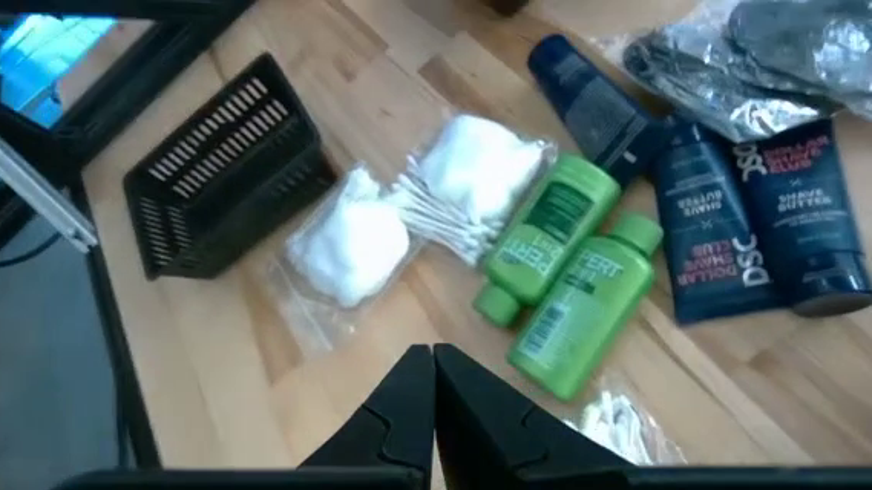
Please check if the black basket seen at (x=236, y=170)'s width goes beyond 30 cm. No
